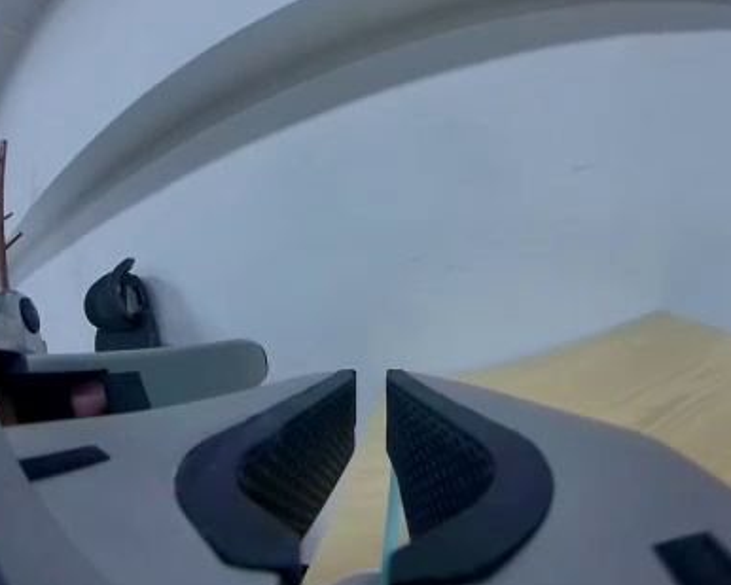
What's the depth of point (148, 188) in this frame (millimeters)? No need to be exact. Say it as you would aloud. six hundred eighty-three millimetres
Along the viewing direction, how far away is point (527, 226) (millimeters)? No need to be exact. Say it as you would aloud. four hundred eighty-four millimetres
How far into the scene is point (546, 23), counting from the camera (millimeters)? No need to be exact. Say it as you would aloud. three hundred eighty-one millimetres
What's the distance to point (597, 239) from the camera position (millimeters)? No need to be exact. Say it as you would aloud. four hundred fifty-five millimetres
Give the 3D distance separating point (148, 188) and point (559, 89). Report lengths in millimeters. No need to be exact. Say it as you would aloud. one thousand eighty-three millimetres
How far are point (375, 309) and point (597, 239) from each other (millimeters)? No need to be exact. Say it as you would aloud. four hundred sixty-one millimetres
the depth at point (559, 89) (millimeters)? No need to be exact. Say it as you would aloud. four hundred thirteen millimetres
